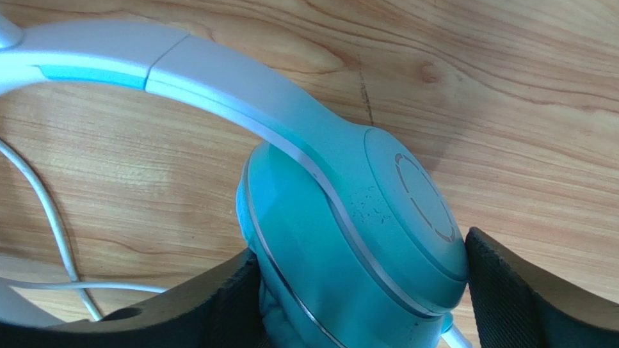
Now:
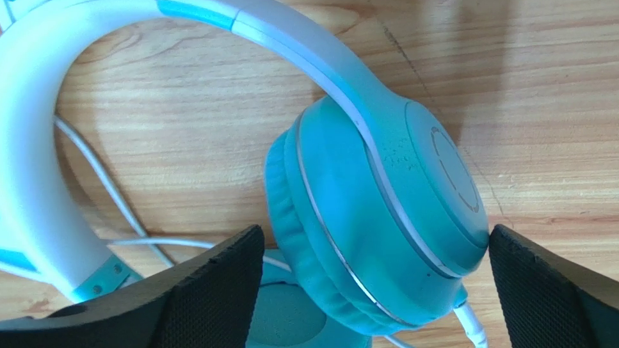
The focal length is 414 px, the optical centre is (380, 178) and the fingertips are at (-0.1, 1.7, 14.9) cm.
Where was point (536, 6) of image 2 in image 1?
[498, 114]
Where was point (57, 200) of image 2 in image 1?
out of view
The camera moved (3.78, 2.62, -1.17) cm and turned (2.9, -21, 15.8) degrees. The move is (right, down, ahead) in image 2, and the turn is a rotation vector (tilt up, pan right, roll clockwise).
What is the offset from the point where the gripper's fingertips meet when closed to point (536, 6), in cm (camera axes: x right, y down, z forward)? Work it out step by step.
Match in image 1: (498, 114)
Lens distortion: small
Corrected for the turn = (498, 114) rotated by (-2.9, 21, -15.8) degrees = (661, 67)
Disparity in x = 661 − 536 = 125 px
Pixels from centre = 661 − 380 = 281 px
Depth = (focal length × move right − pixels from centre × move ahead) / disparity = (414 × 3.78 − 281 × (-1.17)) / 125 = (1564.92 − (-328.77)) / 125 = 1893.69 / 125 = 15.1 cm
Right of the camera = (x − centre x) × depth / focal length = (536 − 380) × 15.1 / 414 = 5.7 cm
Down from the camera = (y − centre y) × depth / focal length = (6 − 178) × 15.1 / 414 = -6.3 cm
Offset = (right, down, depth) − fingertips = (5.7, -6.3, 15.1) − (-0.1, 1.7, 14.9) = (5.8, -8.0, 0.2) cm
Between the fingers? no
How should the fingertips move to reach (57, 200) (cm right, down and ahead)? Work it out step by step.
Match in image 1: out of view, so can't triangulate
Estimated depth ≈ 18.8 cm
Right of the camera ≈ -14.9 cm
Down from the camera ≈ 1.0 cm
Offset = (right, down, depth) − fingertips = (-14.9, 1.0, 18.8) − (-0.1, 1.7, 14.9) = (-14.8, -0.7, 3.9) cm
Between the fingers? no
